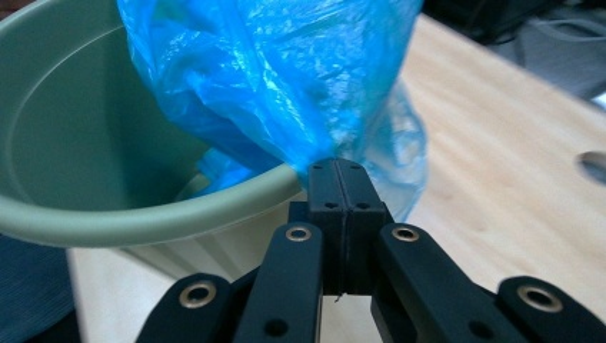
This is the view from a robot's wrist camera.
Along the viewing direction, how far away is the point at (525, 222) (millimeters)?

Close to 300 millimeters.

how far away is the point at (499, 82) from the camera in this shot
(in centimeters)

The camera is 42.9 centimeters from the point at (499, 82).

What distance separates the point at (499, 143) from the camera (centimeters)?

It's 36.2 centimeters away.

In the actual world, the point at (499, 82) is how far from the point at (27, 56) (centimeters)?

approx 51.0 centimeters

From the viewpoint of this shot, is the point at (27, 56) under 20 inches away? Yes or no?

Yes

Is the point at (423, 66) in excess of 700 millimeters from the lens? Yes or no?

No

